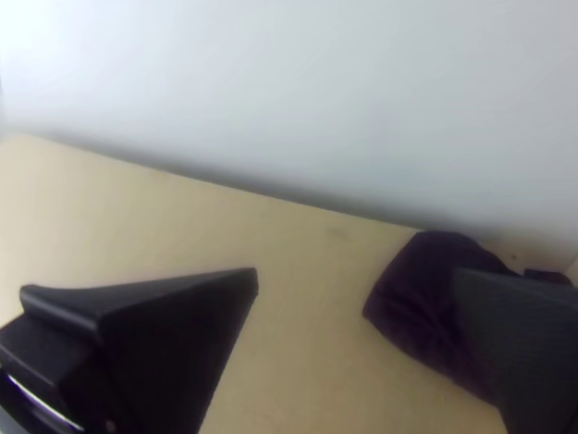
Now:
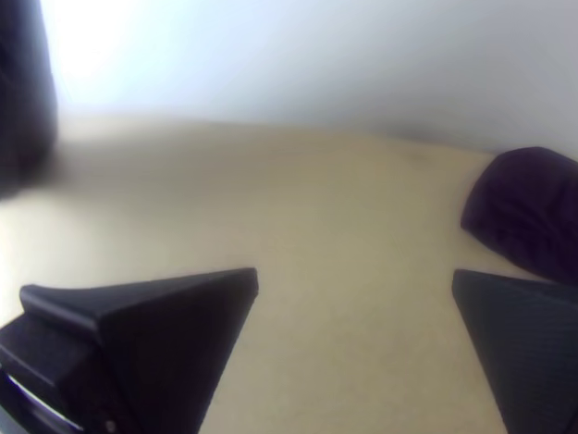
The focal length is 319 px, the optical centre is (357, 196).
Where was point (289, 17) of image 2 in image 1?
[229, 65]
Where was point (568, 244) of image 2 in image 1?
[456, 347]
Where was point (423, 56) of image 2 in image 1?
[359, 118]
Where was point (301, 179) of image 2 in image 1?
[226, 251]
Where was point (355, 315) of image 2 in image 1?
[261, 390]
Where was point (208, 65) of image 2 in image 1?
[153, 100]
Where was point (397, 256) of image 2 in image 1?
[300, 340]
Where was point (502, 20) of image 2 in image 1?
[447, 89]
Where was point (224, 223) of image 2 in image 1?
hidden
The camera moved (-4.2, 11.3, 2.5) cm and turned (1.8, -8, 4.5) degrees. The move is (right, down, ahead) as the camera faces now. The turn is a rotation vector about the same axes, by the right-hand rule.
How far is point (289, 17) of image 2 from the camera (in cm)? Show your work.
In image 1: (229, 65)
Lens distortion: too large to triangulate
Depth by eye ≈ 45.2 cm
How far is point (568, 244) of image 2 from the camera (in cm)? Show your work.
In image 1: (456, 347)
Lens distortion: too large to triangulate
Depth by eye ≈ 25.3 cm
